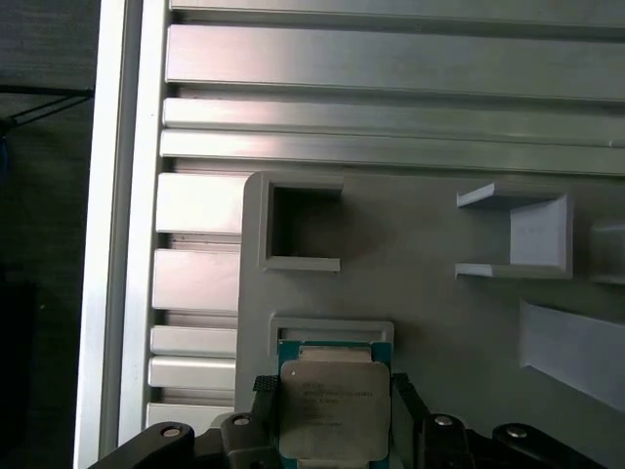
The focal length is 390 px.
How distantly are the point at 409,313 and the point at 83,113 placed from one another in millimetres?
1191

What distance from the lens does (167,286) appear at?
0.202 m

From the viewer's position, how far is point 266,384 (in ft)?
0.475

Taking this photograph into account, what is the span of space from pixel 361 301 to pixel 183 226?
3.93 inches

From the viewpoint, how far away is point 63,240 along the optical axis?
1.061 meters

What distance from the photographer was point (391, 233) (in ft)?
0.639

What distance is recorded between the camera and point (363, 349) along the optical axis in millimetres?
159

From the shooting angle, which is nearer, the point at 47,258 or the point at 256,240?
the point at 256,240

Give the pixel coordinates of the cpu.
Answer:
(331,408)

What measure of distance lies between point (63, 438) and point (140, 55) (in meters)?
1.187

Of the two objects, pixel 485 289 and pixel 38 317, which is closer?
pixel 485 289

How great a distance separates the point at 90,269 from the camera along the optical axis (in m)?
0.202

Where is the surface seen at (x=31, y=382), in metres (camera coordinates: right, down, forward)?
(-0.754, 0.389, 1.036)

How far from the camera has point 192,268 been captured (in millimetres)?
202

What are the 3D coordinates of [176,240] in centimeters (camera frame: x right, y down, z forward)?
(-7.2, 0.1, 20.6)

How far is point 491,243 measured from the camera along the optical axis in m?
0.194

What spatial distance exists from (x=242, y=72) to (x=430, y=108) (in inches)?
3.98

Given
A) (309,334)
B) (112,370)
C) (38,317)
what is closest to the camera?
(309,334)
